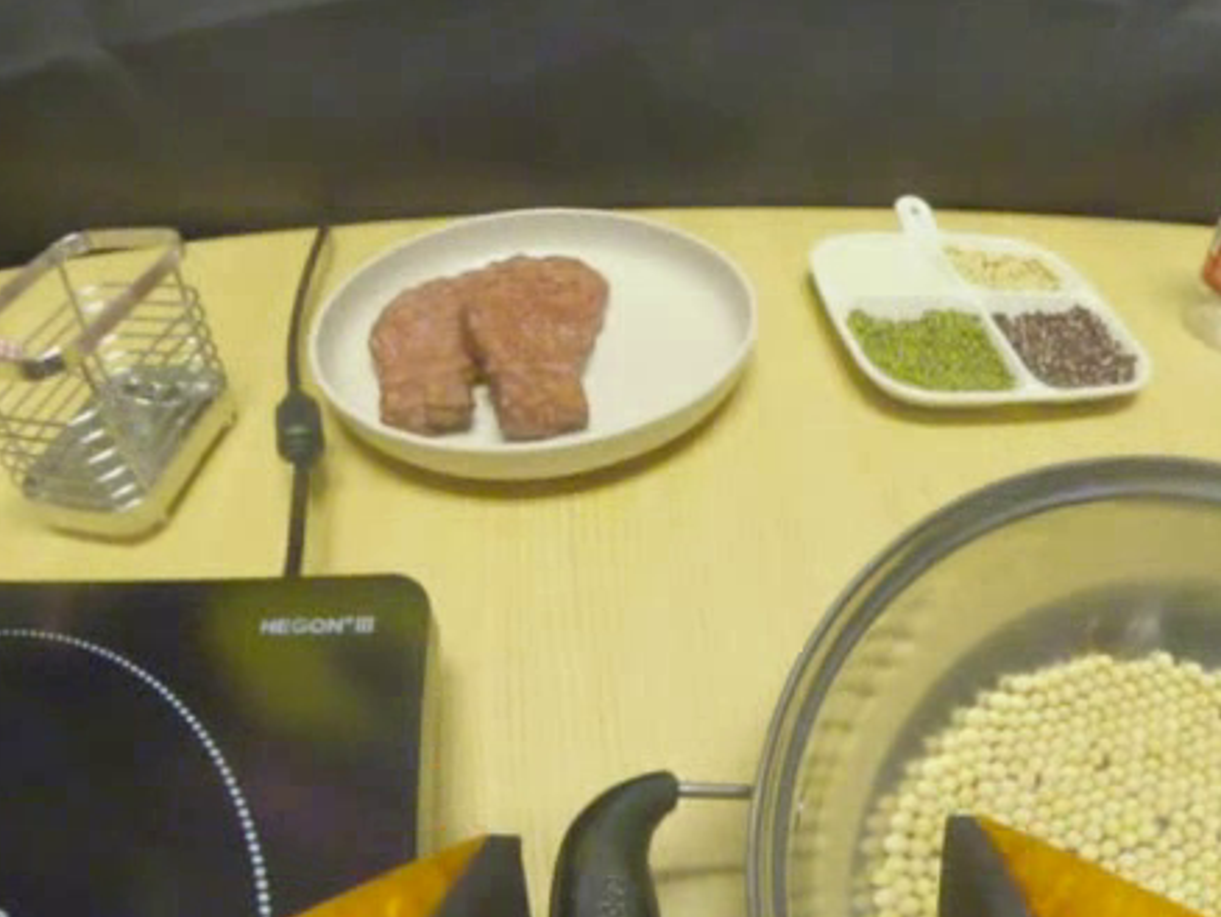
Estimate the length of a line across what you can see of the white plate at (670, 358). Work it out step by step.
Physical span ~ 22.5 cm
Edge pixels: (310, 344), (751, 344)
Span in the image = 751 - 310 = 441 px
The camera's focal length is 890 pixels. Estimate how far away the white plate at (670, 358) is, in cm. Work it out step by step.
Distance from the camera = focal length * physical span / span in the image = 890 * 22.5 / 441 = 45.4 cm
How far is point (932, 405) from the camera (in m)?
0.42
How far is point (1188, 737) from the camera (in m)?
0.27
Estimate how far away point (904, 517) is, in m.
0.38
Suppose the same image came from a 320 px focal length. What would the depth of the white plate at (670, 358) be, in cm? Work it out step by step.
Distance from the camera = focal length * physical span / span in the image = 320 * 22.5 / 441 = 16.3 cm
